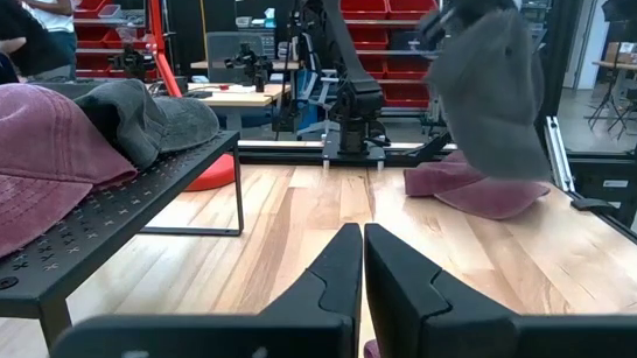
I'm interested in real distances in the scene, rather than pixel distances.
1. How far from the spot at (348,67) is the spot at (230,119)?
Roughly 182.2 centimeters.
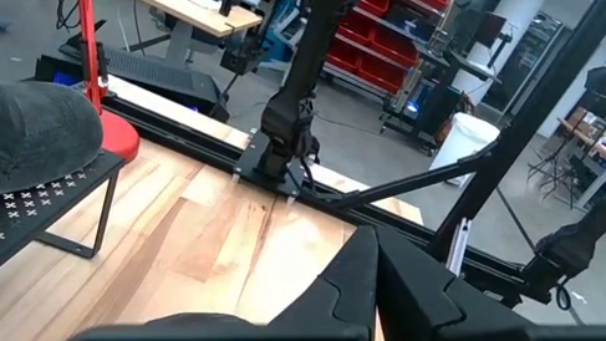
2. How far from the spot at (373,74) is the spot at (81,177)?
Roughly 468.1 centimeters.
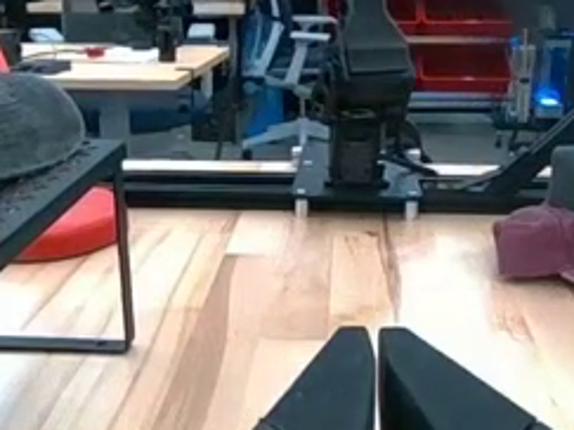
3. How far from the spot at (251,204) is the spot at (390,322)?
Roughly 28.4 centimeters.
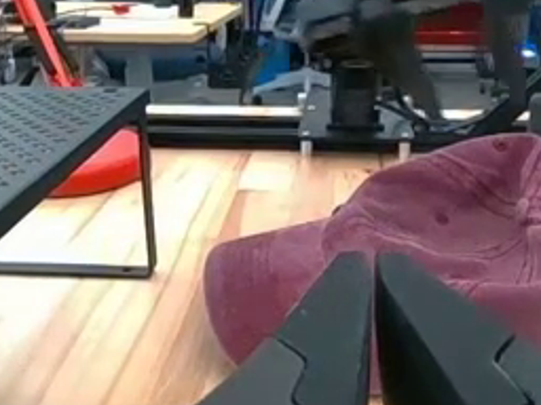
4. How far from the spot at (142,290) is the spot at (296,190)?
Roughly 21.9 centimeters.
